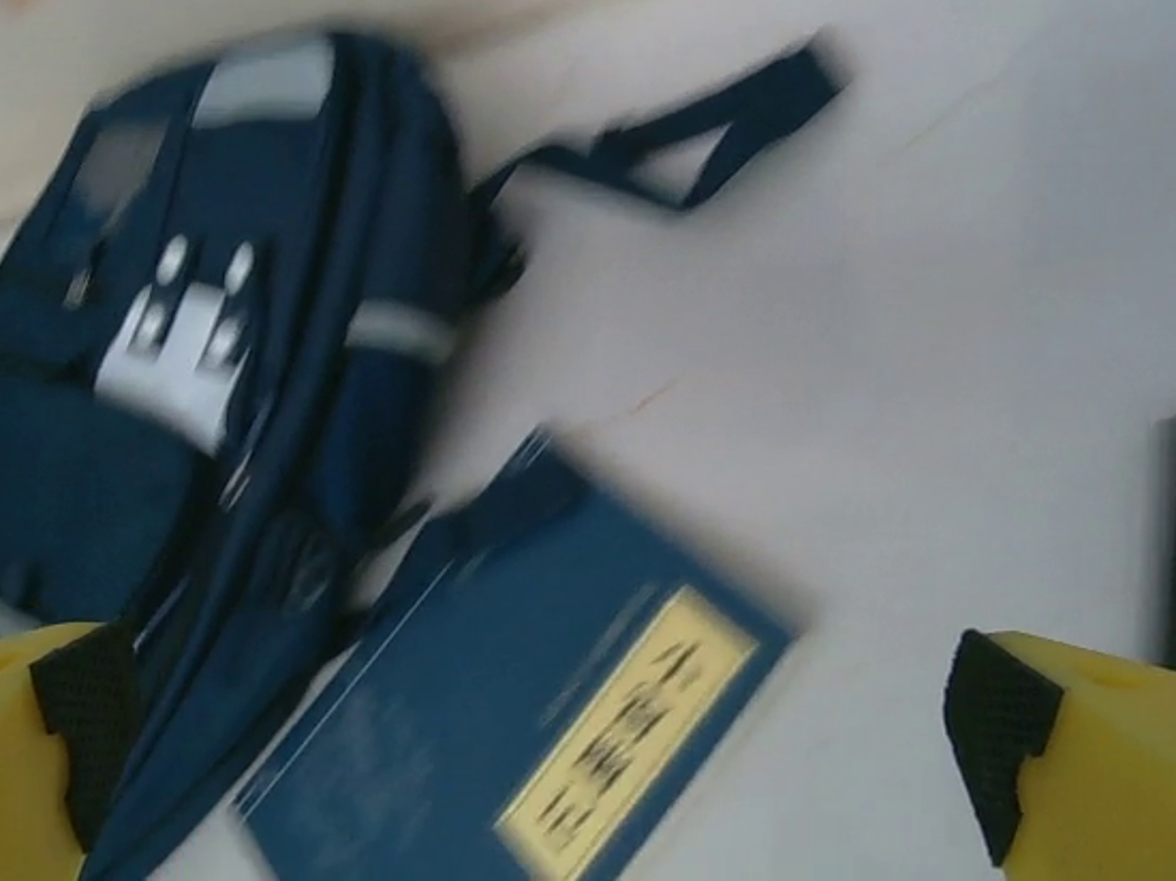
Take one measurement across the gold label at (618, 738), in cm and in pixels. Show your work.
Physical size: about 3.0 cm
Edge pixels: (583, 711), (661, 771)
Size in pixels = sqrt((661 - 583)^2 + (771 - 711)^2) = 98 px
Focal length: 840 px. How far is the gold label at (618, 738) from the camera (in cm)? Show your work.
Distance from the camera = focal length * physical size / size in pixels = 840 * 3.0 / 98 = 25.7 cm
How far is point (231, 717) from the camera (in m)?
0.30
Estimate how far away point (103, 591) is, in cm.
32.4
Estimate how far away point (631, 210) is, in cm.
36.4
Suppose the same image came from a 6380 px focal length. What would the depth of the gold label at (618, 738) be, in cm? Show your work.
Distance from the camera = focal length * physical size / size in pixels = 6380 * 3.0 / 98 = 195.3 cm
